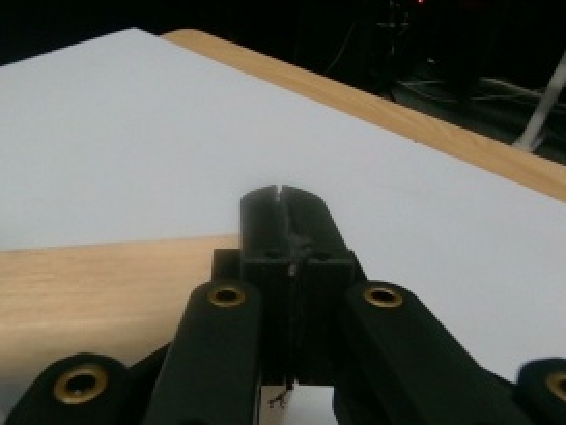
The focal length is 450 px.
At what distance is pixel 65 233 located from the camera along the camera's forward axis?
0.284 meters

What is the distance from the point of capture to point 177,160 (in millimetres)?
359

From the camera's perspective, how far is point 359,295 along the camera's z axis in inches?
2.87

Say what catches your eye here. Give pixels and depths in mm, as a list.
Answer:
- block (21,299): 104 mm

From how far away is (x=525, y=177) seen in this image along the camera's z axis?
16.80 inches

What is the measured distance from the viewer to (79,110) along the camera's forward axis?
0.405 meters

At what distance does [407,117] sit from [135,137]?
286 mm

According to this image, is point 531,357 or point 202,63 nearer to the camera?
point 531,357

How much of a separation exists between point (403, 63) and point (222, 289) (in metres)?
2.020

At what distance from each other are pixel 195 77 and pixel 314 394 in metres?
0.365

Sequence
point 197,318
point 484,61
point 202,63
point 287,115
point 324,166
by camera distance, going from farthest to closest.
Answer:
point 484,61
point 202,63
point 287,115
point 324,166
point 197,318

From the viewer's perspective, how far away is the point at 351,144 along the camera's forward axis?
404mm

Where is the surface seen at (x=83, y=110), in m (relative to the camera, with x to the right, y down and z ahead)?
(-0.188, -0.096, 0.406)

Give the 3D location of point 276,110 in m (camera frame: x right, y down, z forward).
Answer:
(-0.007, -0.099, 0.439)

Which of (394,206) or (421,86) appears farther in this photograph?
(421,86)

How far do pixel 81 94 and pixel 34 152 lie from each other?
0.352ft

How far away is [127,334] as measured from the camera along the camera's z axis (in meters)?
0.086

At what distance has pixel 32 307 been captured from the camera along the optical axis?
0.103m
